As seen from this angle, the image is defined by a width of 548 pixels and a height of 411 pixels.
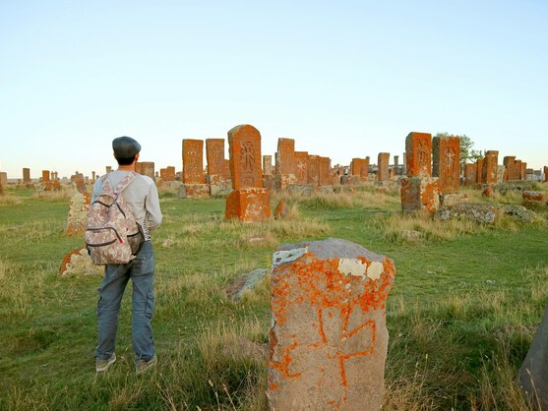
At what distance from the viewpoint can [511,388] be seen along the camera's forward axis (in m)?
2.07

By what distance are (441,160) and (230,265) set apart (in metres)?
8.06

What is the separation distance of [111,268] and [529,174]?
1629 inches

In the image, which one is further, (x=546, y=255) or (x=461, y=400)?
(x=546, y=255)

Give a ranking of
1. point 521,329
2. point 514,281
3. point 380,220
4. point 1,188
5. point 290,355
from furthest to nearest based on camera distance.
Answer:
point 1,188, point 380,220, point 514,281, point 521,329, point 290,355

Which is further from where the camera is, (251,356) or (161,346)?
(161,346)

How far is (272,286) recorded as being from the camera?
1905 mm

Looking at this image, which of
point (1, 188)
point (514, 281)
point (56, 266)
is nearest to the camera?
point (514, 281)

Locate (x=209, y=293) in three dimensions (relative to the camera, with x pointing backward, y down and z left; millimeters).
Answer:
(-4377, 954, 703)

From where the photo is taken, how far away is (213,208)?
1402 centimetres

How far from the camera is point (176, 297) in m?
4.23

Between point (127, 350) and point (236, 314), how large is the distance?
1.06 metres

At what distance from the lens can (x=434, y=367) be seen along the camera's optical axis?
252cm

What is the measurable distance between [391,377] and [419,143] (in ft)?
30.4

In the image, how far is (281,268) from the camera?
74.4 inches

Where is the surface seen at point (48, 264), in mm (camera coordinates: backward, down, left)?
(-5788, 843, 3191)

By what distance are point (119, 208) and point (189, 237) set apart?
5.38 meters

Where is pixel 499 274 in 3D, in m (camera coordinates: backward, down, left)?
(-5.19, 0.91, -2.96)

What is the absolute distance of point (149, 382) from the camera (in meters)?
2.53

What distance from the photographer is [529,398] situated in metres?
2.06

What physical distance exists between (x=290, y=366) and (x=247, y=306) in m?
2.18

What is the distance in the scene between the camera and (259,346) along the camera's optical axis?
2.89 metres

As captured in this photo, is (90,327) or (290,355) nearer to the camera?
(290,355)
